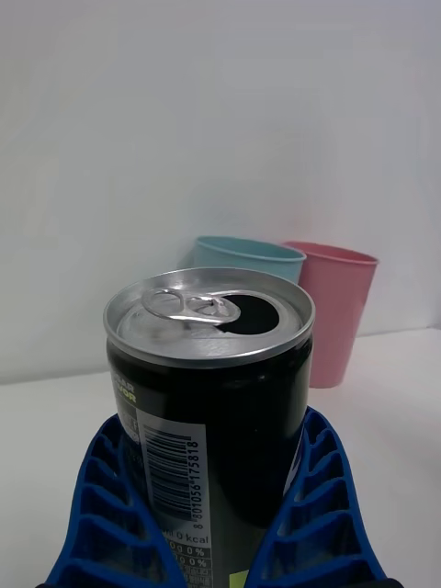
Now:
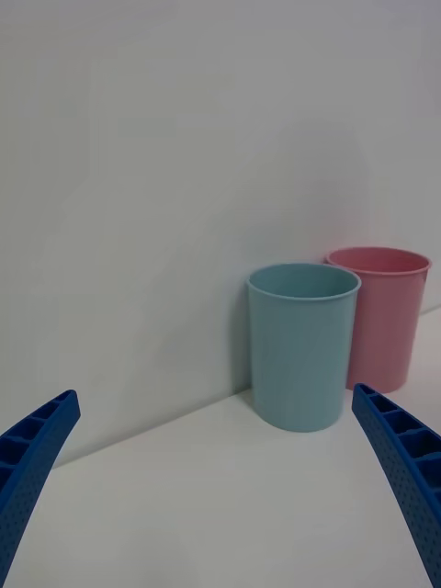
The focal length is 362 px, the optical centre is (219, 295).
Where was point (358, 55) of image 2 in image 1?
[342, 57]
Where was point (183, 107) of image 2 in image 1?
[162, 48]
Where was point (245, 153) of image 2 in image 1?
[217, 114]
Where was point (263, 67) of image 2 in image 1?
[248, 36]
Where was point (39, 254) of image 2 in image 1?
out of view
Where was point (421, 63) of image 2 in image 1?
[400, 85]
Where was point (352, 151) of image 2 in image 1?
[324, 146]
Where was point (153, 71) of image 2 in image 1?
[138, 2]
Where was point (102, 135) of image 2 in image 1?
[73, 48]
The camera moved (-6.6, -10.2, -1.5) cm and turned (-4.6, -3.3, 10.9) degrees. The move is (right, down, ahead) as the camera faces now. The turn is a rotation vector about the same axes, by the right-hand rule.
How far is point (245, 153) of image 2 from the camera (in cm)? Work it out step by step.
Same point in image 1: (217, 114)
Lens distortion: small
Corrected for the turn = (217, 114) rotated by (4.6, 3.3, -10.9) degrees = (200, 78)
Shift in y = 78 - 153 = -75 px
Pixels from centre = 78 - 295 = -217 px
Depth = (focal length · move down - pixels from centre · move ahead) / shift = (362 · (-10.2) - (-217) · (-1.5)) / (-75) = (-3692.4 - 325.5) / (-75) = -4017.9 / (-75) = 53.6 cm
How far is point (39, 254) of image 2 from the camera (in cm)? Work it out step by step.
Same point in image 1: out of view, so can't triangulate
Estimated depth ≈ 43.0 cm
